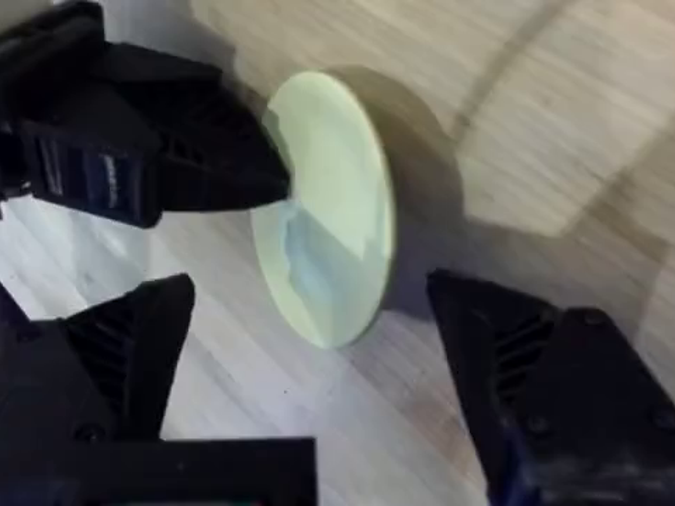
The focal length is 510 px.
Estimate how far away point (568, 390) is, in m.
0.166
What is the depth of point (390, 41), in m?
0.196
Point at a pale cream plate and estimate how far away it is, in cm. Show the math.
Pixel: (324, 232)
Endpoints: (324, 73), (324, 346)
Apparent size = 346 - 73 = 273 px
Actual size ≈ 11.0 cm
Depth = focal length * actual size / apparent size = 510 * 11.0 / 273 = 20.5 cm
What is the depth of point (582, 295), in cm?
18.2
